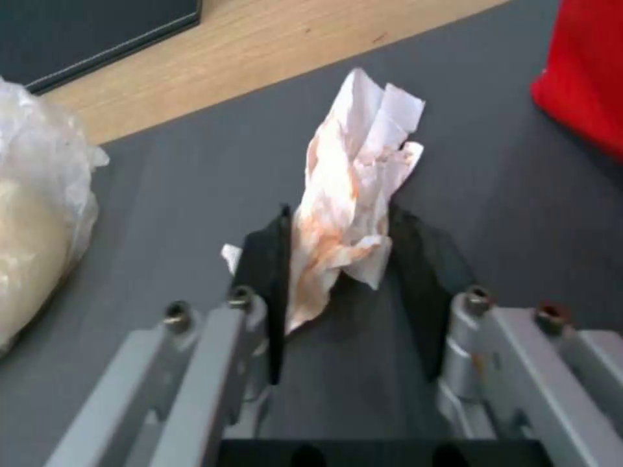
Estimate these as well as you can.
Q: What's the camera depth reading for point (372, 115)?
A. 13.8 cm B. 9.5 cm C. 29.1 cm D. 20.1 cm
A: A
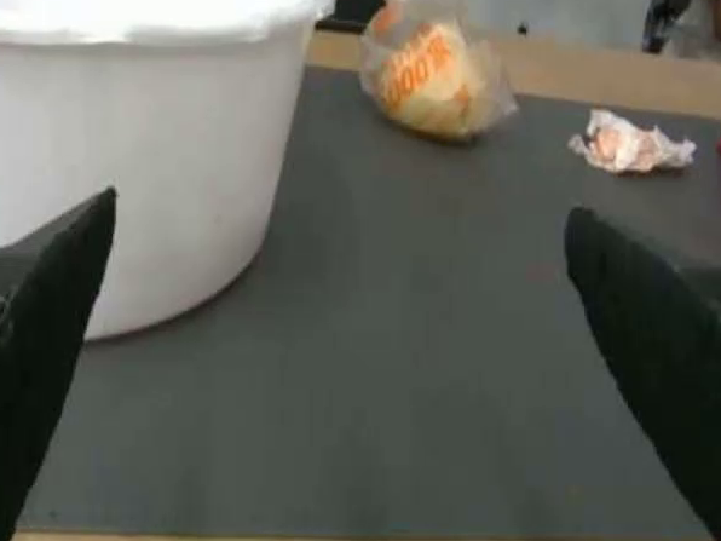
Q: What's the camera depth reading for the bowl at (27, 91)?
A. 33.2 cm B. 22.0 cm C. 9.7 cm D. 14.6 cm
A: D
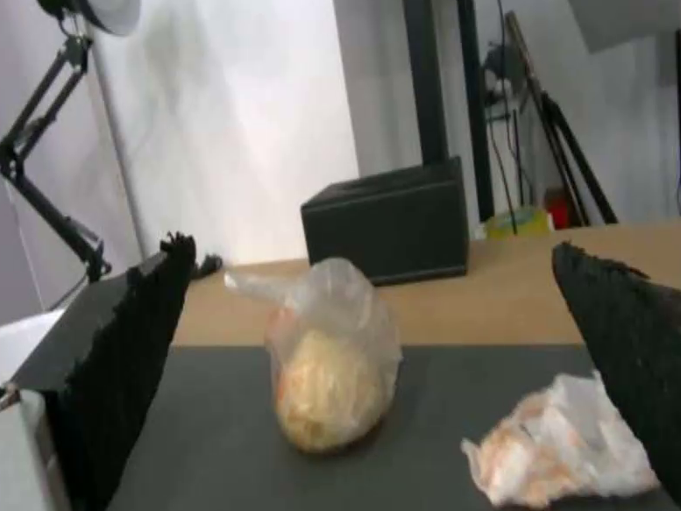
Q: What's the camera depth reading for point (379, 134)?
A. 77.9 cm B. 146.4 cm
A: A
